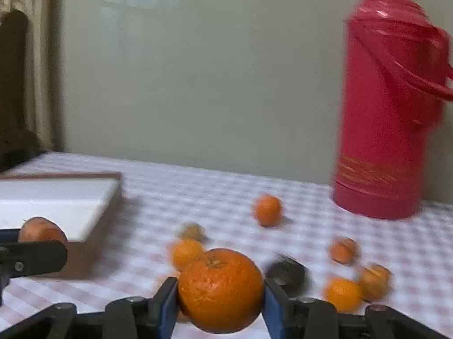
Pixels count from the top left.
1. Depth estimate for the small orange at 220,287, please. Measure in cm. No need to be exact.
12
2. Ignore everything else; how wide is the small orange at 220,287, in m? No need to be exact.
0.03
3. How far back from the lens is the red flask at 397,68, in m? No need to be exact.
0.32
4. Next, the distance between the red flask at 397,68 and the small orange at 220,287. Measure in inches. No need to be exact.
14
